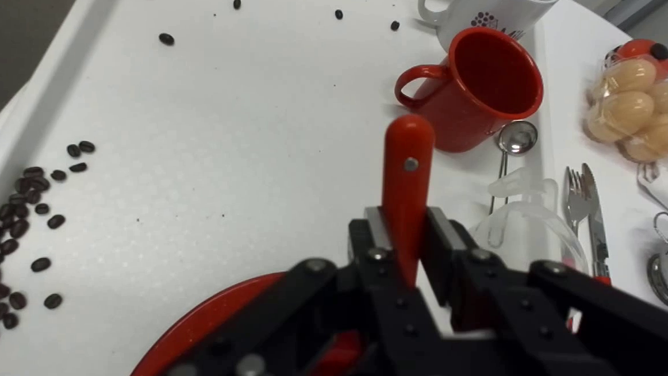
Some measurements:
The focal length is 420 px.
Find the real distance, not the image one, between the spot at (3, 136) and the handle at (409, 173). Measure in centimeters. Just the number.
27.9

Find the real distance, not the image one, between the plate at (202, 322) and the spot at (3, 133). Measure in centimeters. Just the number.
18.5

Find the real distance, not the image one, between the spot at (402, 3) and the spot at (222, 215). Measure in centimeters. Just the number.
30.9

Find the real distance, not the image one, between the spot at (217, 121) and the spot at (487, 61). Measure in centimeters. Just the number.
24.6

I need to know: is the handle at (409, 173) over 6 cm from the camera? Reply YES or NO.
YES

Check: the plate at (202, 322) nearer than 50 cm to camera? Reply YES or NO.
YES

